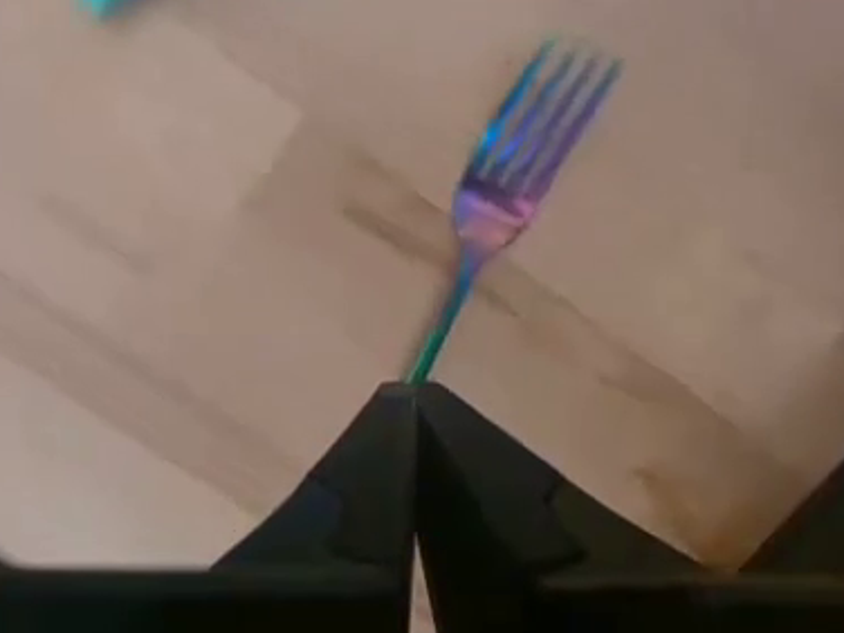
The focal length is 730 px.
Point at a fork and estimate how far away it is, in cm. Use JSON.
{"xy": [530, 135], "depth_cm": 20.0}
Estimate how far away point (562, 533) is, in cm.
6.3
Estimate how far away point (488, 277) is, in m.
0.211
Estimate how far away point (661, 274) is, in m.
0.207
